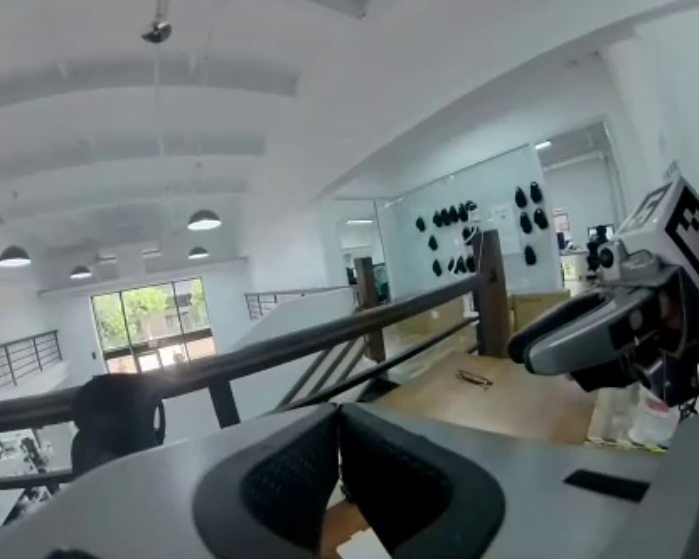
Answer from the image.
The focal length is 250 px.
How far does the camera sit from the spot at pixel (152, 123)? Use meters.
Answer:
2.58 m
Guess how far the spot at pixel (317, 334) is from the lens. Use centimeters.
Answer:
79 cm
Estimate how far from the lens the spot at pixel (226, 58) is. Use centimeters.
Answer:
208 cm
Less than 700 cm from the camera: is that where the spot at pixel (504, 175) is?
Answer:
yes
